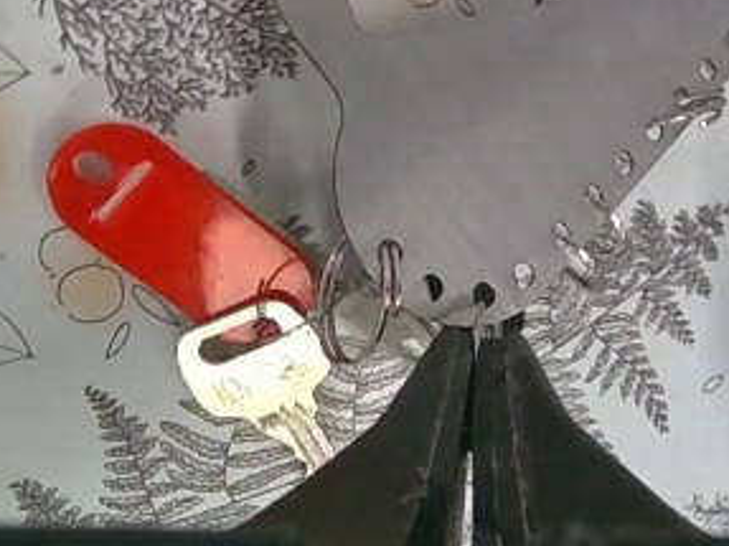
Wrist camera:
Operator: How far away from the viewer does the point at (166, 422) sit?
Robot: Approximately 0.183 meters.
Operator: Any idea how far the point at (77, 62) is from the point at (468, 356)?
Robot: I'd say 0.084 meters.
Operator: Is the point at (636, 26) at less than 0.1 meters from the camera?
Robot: No.
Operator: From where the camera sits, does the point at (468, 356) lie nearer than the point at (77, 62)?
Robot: Yes.
